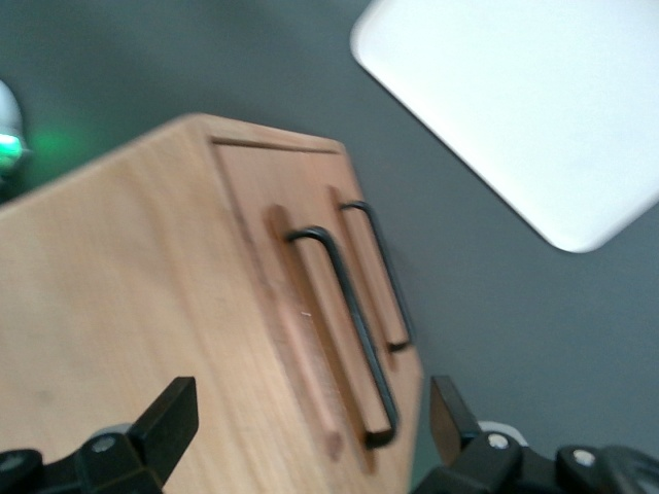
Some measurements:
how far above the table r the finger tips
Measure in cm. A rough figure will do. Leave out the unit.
39
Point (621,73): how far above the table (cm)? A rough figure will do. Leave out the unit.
0
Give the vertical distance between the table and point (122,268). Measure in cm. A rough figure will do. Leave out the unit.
33
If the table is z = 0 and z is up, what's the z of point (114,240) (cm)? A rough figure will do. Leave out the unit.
33
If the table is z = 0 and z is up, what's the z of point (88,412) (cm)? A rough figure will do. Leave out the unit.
33
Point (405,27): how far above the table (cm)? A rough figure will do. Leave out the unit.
0
